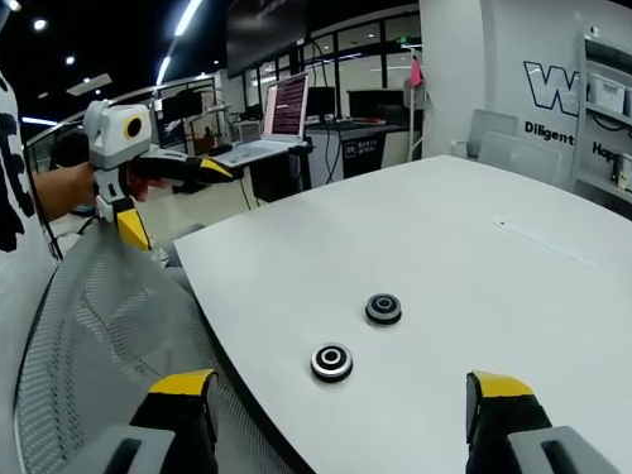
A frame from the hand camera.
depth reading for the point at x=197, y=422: 91 mm
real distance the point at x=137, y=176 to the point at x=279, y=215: 367 mm
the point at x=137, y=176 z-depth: 286 mm
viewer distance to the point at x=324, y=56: 3628 mm
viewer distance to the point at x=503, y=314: 284 mm
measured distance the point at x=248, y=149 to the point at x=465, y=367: 882 mm
